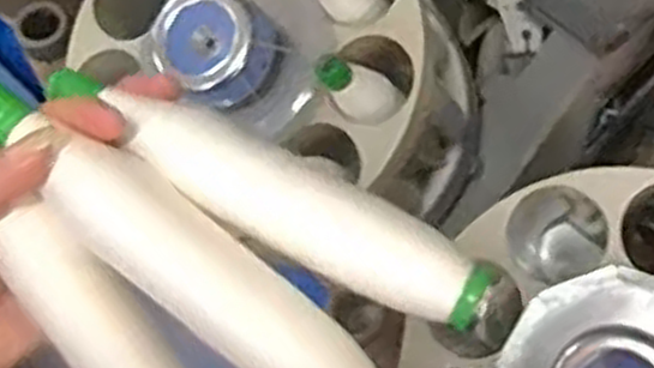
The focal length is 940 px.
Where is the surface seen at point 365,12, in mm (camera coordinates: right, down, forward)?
(25, -109, 592)

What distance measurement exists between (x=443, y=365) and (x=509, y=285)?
0.060 meters

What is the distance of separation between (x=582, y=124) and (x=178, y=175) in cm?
50.3

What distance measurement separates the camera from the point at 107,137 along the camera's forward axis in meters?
0.369

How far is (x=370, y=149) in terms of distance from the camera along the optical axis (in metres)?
0.571

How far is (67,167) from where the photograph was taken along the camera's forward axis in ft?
1.214

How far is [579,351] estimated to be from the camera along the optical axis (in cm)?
47.3

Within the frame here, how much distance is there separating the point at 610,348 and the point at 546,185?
0.108 metres

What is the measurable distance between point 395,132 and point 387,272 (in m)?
0.216

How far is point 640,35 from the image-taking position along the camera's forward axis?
0.725m

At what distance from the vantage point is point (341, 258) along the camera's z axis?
367 mm

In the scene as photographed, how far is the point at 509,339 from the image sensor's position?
530mm

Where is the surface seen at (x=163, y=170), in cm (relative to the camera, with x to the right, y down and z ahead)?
(-6.4, -0.5, 38.1)

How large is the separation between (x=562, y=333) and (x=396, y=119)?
161mm

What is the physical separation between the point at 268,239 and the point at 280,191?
0.020 meters

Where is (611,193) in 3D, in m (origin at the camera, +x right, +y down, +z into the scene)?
(0.162, 0.005, 0.521)

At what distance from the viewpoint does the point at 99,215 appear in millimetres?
375

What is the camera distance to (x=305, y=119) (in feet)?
1.933
